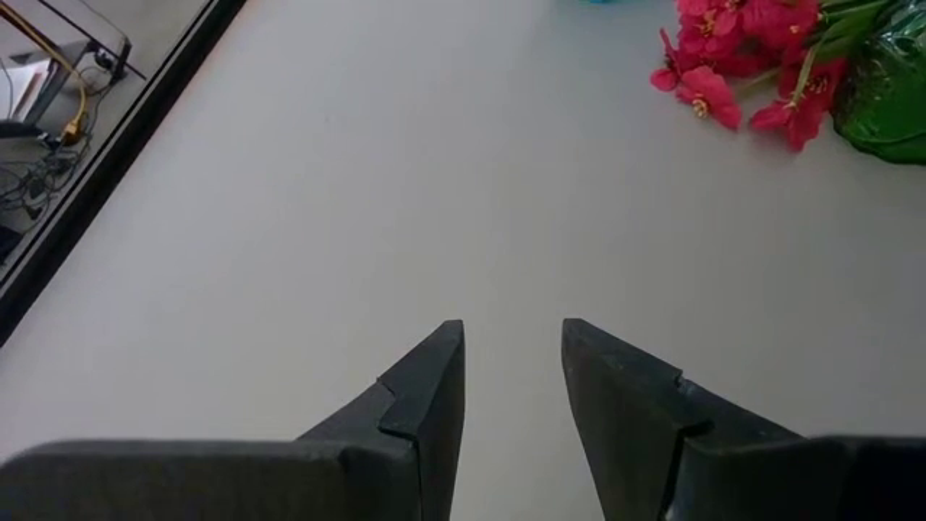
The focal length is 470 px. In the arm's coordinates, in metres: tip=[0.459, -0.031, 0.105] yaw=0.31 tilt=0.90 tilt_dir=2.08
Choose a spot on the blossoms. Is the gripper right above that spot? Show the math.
Blossoms: pixel (731, 58)
Spot straight below the gripper: (551, 434)
Gap right in the image ≈ 0.110 m
Gap up in the image ≈ 0.173 m
Image right, in the arm's axes = (cos(yaw), sin(yaw)) = (cos(0.31), sin(0.31)) = (0.952, 0.305)
Image up, in the arm's axes = (-sin(yaw), cos(yaw)) = (-0.305, 0.952)
Move = gap right × image right + gap up × image up = 0.110 × (0.952, 0.305) + 0.173 × (-0.305, 0.952) = (0.052, 0.198) m
Target = tip + move = (0.459, -0.031) + (0.052, 0.198) = (0.511, 0.167) m
Length of the move = √(0.052² + 0.198²) = 0.205 m
Lined up (within 0.02 m)? 0.205 ≥ 0.02, so no
